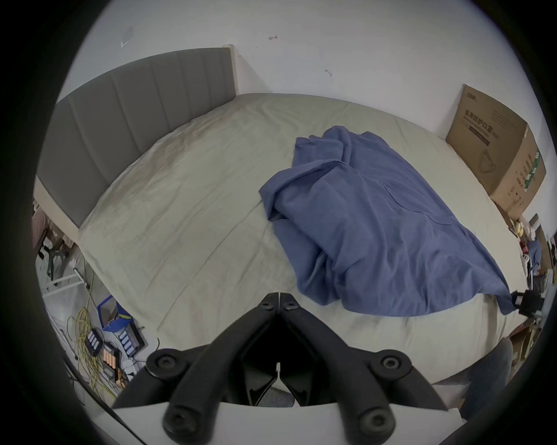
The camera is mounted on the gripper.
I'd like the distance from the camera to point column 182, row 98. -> 18.9 in
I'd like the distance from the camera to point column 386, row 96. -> 26.1 in
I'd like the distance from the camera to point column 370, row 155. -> 12.7 in
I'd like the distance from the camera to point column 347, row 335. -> 5.7 in
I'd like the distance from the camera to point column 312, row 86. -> 30.4 in
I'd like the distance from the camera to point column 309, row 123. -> 18.2 in
